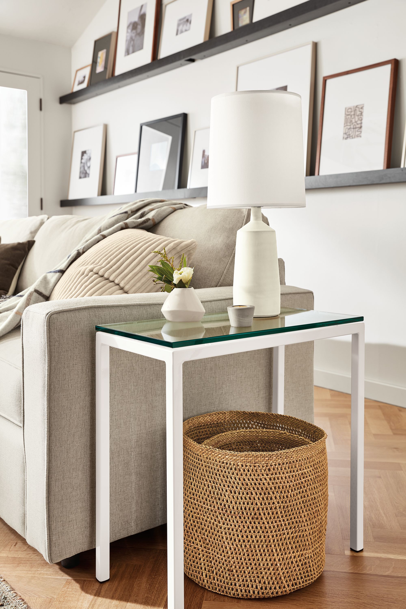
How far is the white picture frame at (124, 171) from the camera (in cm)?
445.7
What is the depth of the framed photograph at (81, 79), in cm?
494.9
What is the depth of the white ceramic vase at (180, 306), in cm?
127.4
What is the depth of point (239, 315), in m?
1.25
